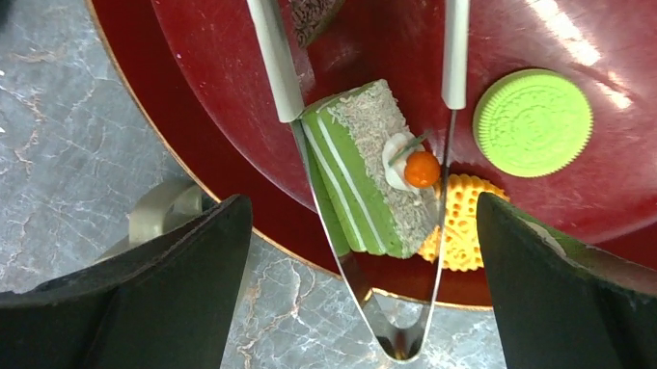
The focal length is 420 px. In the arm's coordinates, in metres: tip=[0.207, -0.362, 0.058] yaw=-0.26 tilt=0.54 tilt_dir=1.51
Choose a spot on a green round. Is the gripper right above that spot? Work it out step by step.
Green round: pixel (533, 112)
Spot straight below the gripper: (363, 198)
Offset right in the image ≈ 0.063 m
Offset up in the image ≈ 0.026 m
Image right, in the arm's axes = (cos(yaw), sin(yaw)) = (cos(-0.26), sin(-0.26)) = (0.966, -0.257)
Image up, in the arm's axes = (-sin(yaw), cos(yaw)) = (0.257, 0.966)
Move = offset right × image right + offset up × image up = 0.063 × (0.966, -0.257) + 0.026 × (0.257, 0.966) = (0.068, 0.009) m
Goal = tip + move = (0.207, -0.362) + (0.068, 0.009) = (0.275, -0.353) m
Length of the move = √(0.068² + 0.009²) = 0.069 m
Lined up (within 0.02 m)? 0.069 ≥ 0.02, so no
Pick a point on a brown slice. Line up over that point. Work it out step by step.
Brown slice: pixel (314, 10)
Spot straight below the gripper: (363, 198)
Offset right in the image ≈ -0.017 m
Offset up in the image ≈ 0.066 m
Image right, in the arm's axes = (cos(yaw), sin(yaw)) = (cos(-0.26), sin(-0.26)) = (0.966, -0.257)
Image up, in the arm's axes = (-sin(yaw), cos(yaw)) = (0.257, 0.966)
Move = offset right × image right + offset up × image up = -0.017 × (0.966, -0.257) + 0.066 × (0.257, 0.966) = (0.001, 0.068) m
Goal = tip + move = (0.207, -0.362) + (0.001, 0.068) = (0.208, -0.294) m
Length of the move = √(0.001² + 0.068²) = 0.068 m
Lined up already (within 0.02 m)? 0.068 ≥ 0.02, so no
